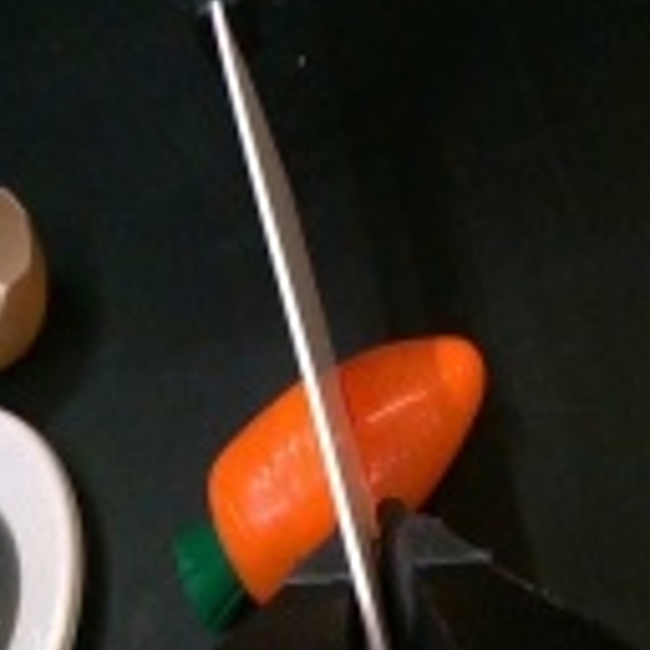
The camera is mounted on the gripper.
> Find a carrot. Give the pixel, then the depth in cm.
column 276, row 495, 18.0 centimeters
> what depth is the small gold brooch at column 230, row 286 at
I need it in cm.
No small gold brooch visible
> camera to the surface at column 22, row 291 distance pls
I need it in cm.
24.8 centimeters
